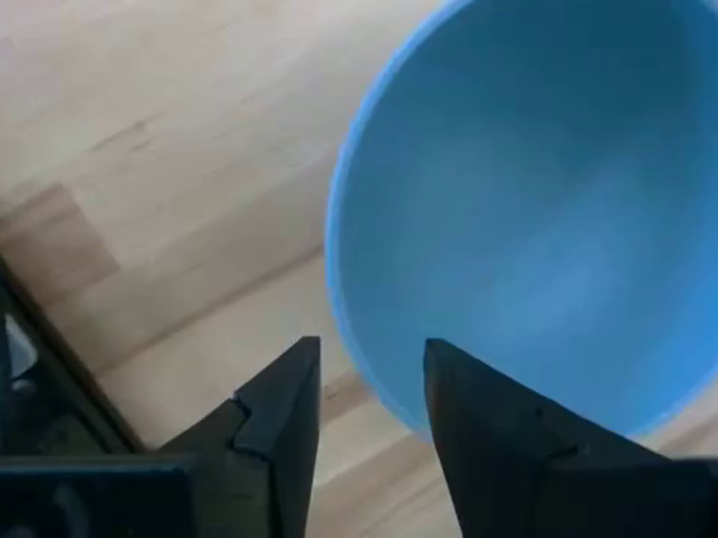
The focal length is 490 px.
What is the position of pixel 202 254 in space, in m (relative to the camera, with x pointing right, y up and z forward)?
(-0.064, 0.006, 0.194)

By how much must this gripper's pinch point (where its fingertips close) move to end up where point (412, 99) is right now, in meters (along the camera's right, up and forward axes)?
(0.015, 0.079, 0.058)

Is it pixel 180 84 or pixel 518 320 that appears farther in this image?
pixel 518 320

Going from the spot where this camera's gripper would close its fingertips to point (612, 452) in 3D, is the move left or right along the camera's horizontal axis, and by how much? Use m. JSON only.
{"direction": "right", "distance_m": 0.028}

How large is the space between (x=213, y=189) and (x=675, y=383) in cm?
18.0

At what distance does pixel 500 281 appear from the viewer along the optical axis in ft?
0.688

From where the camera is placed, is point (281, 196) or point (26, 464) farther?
point (281, 196)

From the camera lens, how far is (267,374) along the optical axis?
84 millimetres

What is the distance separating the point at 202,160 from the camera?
0.611ft

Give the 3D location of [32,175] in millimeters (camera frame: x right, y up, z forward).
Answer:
(-122, 35, 173)

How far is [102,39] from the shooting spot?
0.169 m

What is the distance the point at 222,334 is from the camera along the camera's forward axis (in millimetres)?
203

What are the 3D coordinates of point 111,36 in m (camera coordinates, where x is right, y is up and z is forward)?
(-0.090, 0.084, 0.169)

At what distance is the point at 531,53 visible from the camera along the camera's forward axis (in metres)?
0.171

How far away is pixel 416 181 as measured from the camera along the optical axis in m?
0.189

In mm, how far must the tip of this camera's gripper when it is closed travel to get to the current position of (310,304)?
103

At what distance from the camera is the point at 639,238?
19.4 cm

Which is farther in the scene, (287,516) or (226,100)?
(226,100)

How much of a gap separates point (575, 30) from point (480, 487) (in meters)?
0.151

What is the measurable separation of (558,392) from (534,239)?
0.210 feet

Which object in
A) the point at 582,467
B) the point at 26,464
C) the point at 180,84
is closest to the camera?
the point at 26,464

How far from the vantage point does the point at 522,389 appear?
3.15 inches

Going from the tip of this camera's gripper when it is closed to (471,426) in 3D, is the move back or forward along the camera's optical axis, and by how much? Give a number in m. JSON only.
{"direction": "back", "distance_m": 0.031}

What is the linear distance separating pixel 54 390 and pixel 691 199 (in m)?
0.244

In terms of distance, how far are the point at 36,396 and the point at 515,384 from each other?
0.167m

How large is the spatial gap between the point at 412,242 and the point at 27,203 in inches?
5.84

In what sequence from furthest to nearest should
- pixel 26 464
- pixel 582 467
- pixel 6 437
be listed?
pixel 6 437 > pixel 582 467 > pixel 26 464
